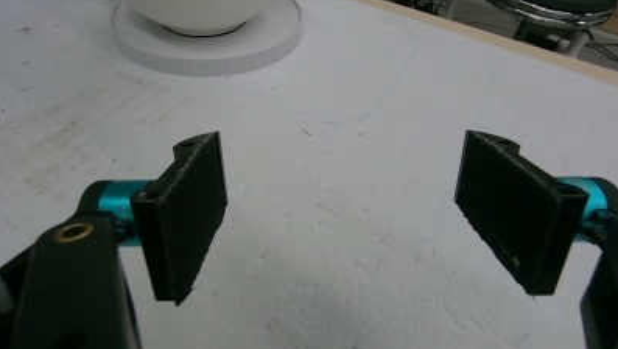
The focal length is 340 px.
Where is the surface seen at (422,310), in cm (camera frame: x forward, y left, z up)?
(15.4, -5.2, -6.2)

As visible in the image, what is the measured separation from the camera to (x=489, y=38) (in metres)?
0.338

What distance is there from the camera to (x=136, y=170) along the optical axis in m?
0.198

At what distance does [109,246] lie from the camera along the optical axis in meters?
0.064

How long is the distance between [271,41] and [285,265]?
0.639ft

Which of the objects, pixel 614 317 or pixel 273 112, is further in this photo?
pixel 273 112

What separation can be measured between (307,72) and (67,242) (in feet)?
0.775

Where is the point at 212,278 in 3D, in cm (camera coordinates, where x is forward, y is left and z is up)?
(15.9, 4.5, -4.8)

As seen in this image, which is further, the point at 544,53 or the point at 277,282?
the point at 544,53

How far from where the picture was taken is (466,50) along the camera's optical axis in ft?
1.045

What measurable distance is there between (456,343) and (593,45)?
2196 mm

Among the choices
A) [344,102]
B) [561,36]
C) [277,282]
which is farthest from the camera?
[561,36]

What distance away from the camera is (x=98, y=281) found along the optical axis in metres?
0.056

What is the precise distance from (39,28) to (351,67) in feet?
0.895

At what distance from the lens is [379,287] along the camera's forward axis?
0.160 metres

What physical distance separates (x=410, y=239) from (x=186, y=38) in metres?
0.232

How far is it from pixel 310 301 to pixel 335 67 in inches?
7.77

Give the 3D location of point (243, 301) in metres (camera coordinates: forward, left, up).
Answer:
(0.152, 0.029, -0.057)

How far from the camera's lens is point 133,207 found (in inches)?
2.92

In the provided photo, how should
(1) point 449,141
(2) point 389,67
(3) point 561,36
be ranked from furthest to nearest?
1. (3) point 561,36
2. (2) point 389,67
3. (1) point 449,141

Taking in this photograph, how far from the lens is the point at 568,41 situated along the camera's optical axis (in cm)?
164.6

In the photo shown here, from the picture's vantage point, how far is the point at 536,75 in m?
0.297

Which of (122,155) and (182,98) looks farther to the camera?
(182,98)
